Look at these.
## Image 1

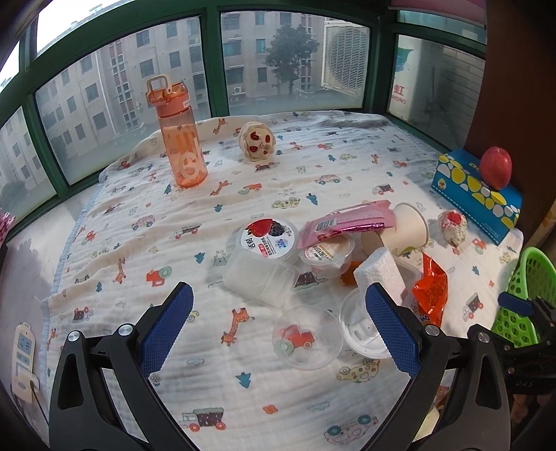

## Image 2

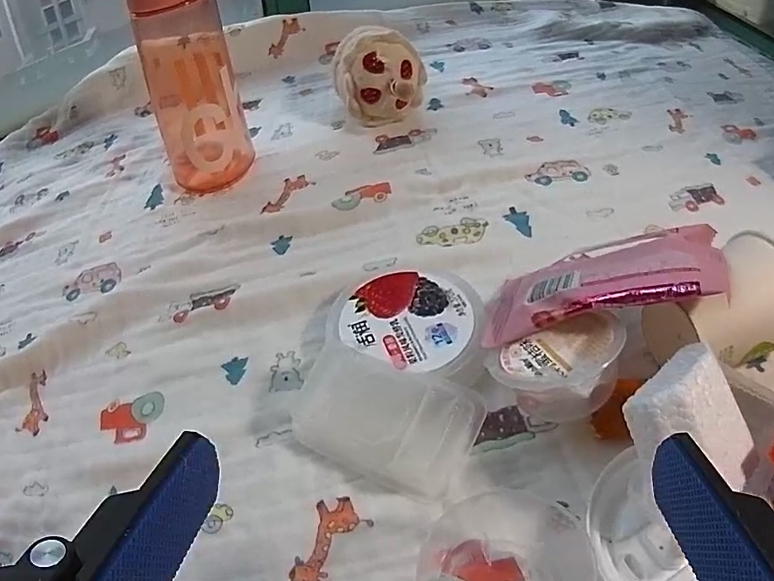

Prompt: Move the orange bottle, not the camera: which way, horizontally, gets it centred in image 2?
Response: right

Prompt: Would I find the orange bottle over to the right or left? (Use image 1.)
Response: left

